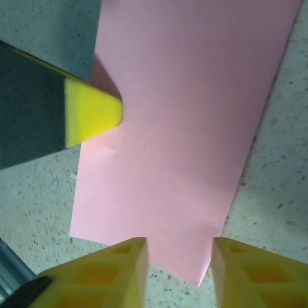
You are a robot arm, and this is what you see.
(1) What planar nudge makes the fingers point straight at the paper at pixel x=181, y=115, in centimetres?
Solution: Right: 0.1 centimeters, up: 2.6 centimeters
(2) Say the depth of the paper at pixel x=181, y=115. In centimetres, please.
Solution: 15.6 centimeters
